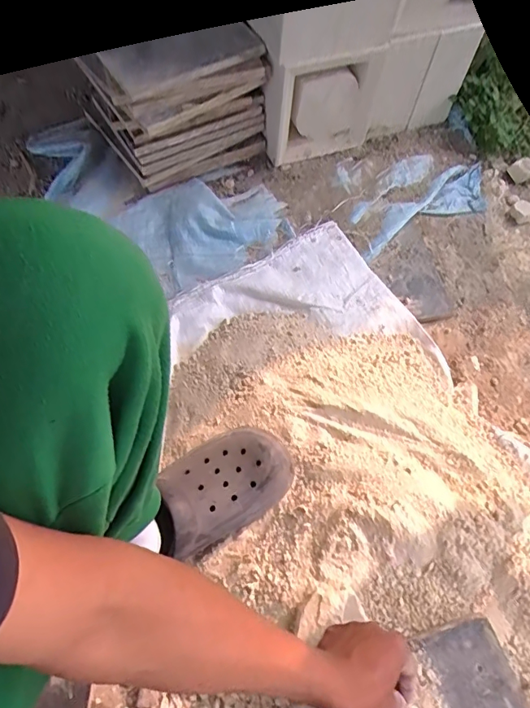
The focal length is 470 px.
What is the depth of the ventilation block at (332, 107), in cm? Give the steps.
Edge pixels: (264, 97), (374, 97)
True size ~ 21.6 cm
Apparent size = 374 - 264 = 110 px
Distance = focal length * true size / apparent size = 470 * 21.6 / 110 = 92.3 cm
